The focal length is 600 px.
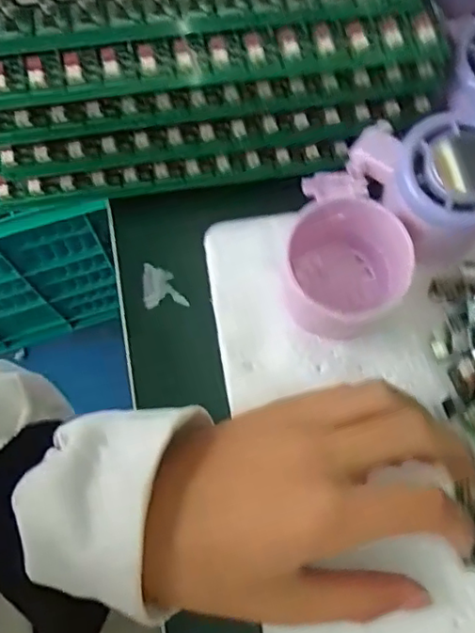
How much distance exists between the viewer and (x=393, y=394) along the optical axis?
0.25 m

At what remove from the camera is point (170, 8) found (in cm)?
26.4

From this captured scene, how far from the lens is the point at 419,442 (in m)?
0.24

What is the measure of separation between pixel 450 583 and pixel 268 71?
24.3cm

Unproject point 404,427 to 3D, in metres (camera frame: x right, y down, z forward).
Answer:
(0.069, 0.046, 0.244)

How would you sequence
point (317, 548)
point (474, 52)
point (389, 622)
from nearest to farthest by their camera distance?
point (317, 548), point (389, 622), point (474, 52)

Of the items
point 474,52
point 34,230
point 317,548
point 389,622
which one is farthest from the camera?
point 34,230

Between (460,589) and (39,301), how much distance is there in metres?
0.75

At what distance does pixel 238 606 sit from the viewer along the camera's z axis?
0.24m

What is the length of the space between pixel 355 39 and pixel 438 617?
0.855 ft

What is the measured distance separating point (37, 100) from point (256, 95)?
0.10m

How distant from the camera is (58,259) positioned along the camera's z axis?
0.80 metres

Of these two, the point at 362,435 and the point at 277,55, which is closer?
the point at 362,435

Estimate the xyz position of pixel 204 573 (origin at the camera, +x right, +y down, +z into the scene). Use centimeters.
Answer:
(-1.2, 9.8, 23.0)

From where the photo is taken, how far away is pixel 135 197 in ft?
1.01

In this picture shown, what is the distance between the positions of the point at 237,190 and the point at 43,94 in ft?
0.34

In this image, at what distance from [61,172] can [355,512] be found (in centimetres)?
20.6

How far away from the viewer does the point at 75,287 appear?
0.89 m

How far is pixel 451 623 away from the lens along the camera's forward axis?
26.2 cm

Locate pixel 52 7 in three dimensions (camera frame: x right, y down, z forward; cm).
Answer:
(-7.9, -13.3, 26.0)

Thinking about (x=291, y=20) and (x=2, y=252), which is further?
(x=2, y=252)

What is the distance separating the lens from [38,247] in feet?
2.46

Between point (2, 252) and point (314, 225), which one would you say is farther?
point (2, 252)
